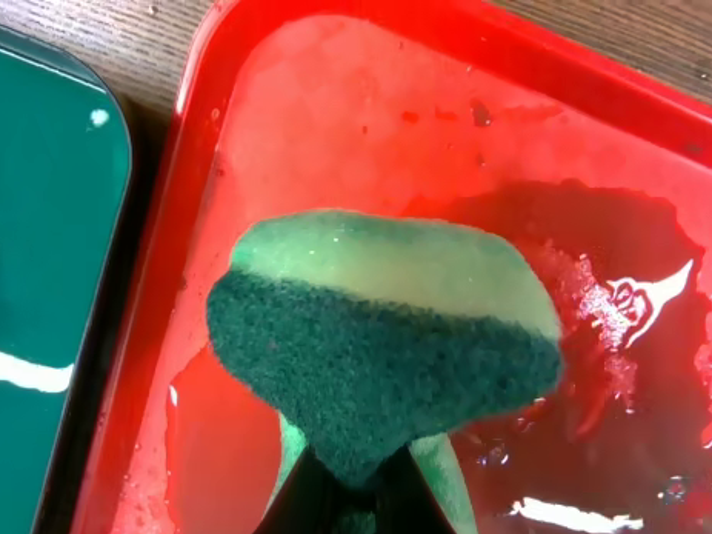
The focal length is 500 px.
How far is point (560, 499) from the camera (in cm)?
23.3
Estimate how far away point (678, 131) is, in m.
0.18
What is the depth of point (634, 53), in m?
0.18
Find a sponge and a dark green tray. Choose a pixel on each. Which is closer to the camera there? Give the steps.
Sponge: pixel (383, 323), depth ≈ 7.0 cm
Dark green tray: pixel (0, 154), depth ≈ 16.3 cm
Compare the depths: 7.0 < 16.3
Closer to the camera: sponge
